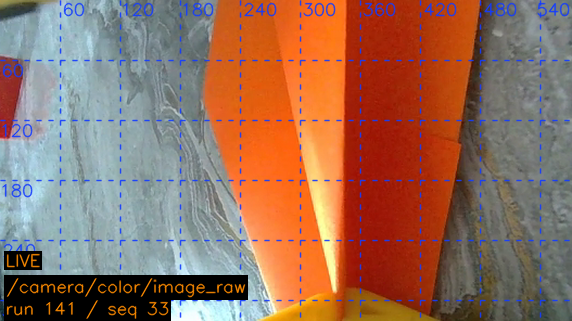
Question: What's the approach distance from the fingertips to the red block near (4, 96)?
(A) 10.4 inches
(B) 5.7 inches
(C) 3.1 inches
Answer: A

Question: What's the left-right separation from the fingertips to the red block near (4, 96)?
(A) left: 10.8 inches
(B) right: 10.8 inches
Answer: A

